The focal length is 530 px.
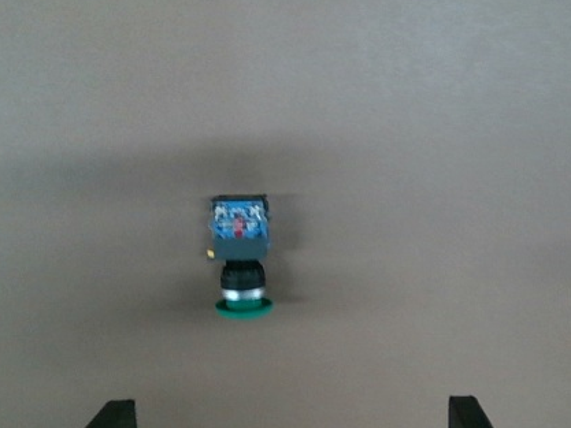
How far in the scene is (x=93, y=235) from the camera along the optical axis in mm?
370

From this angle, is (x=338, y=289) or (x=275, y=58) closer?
(x=275, y=58)

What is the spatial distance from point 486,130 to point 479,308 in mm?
121

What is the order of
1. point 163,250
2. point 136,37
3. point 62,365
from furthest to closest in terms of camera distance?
point 62,365 > point 163,250 > point 136,37

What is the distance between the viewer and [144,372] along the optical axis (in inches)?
15.33

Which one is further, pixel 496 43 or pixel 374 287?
pixel 374 287

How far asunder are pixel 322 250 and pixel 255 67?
0.416ft

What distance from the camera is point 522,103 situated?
0.32 metres

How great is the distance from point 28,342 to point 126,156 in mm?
157

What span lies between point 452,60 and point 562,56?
0.07 meters

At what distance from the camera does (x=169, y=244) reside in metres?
0.37

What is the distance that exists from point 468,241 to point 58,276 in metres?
0.28

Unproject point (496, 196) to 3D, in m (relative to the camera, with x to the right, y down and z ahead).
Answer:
(0.138, -0.012, 0.337)

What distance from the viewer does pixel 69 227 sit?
37.0 cm

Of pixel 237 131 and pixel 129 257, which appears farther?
pixel 129 257

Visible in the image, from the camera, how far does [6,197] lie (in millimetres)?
370

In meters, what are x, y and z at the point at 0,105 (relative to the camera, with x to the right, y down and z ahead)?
(-0.184, -0.070, 0.357)

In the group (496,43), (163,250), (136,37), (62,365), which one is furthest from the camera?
(62,365)

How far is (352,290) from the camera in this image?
36.1 centimetres

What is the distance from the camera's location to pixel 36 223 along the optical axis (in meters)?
0.37

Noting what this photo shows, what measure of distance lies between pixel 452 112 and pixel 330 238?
114mm

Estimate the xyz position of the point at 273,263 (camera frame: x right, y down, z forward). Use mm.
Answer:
(-8, 33, 363)

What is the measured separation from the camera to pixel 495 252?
13.61 inches
